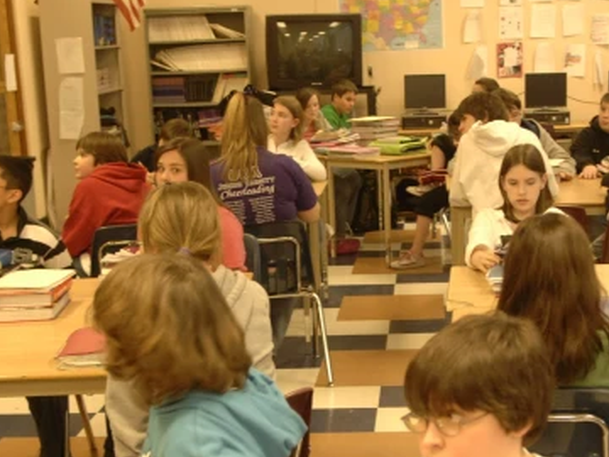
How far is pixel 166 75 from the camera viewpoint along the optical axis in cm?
995

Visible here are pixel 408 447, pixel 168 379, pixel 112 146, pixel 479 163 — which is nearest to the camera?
pixel 168 379

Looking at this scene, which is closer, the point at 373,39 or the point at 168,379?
the point at 168,379

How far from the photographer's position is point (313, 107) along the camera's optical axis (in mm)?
7691

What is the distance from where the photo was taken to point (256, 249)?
14.4 ft

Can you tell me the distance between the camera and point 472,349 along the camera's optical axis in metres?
1.45

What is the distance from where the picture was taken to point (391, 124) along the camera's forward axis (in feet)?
25.8

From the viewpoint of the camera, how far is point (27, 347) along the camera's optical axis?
10.2 feet

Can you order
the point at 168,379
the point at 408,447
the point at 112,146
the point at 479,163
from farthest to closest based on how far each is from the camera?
the point at 479,163 > the point at 112,146 > the point at 408,447 > the point at 168,379

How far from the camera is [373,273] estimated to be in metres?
6.90

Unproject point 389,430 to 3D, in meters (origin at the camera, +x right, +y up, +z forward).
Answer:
(0.32, -0.75, 4.16)

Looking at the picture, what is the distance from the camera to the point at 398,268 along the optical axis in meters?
6.94

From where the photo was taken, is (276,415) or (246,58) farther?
(246,58)

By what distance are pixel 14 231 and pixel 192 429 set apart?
246cm

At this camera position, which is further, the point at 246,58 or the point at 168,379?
the point at 246,58

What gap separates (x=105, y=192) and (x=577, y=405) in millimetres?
2454

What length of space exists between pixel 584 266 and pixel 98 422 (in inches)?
99.2

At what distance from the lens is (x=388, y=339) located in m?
5.41

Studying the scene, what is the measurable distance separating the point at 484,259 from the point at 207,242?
97cm

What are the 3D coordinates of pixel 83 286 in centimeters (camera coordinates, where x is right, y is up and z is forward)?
(-72, -19, 376)

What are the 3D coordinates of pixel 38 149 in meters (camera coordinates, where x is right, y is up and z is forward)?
(-2.06, 0.60, 8.97)

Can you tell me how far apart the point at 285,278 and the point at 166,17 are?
221 inches

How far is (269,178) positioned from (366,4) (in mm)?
5328
